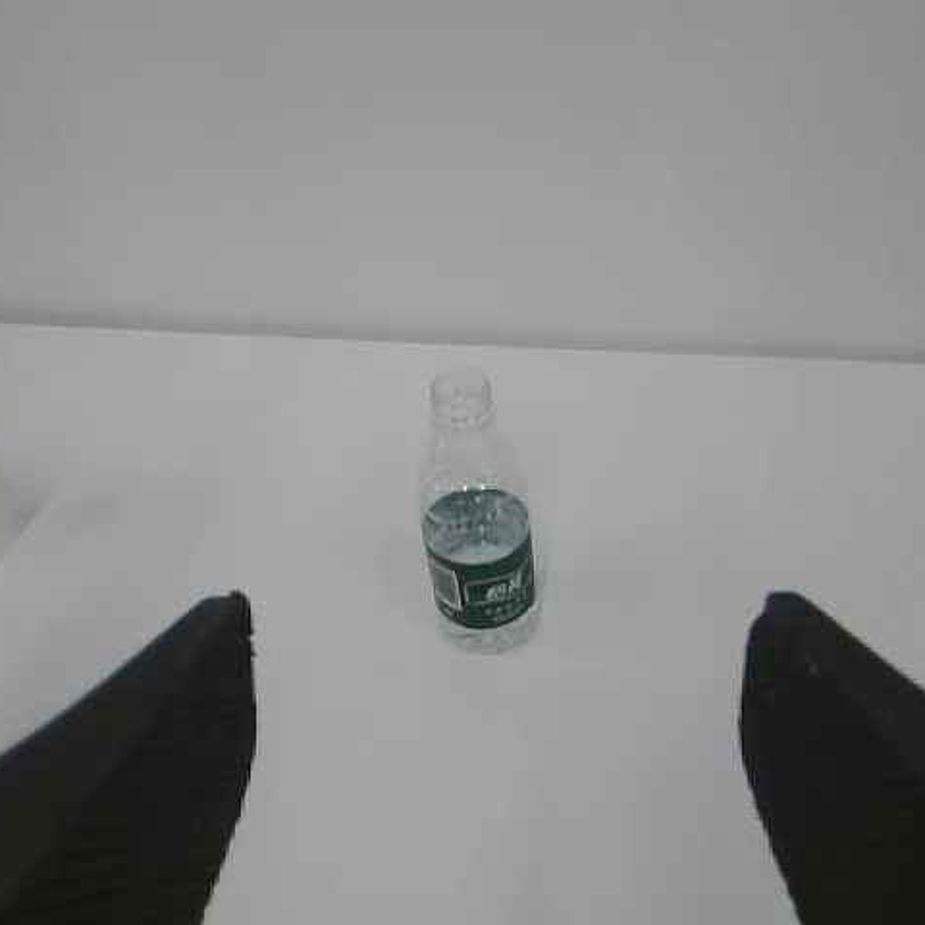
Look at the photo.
the bottle located at <473, 482> depth ... 48 cm
the bottle located at <473, 482> width ... 5 cm
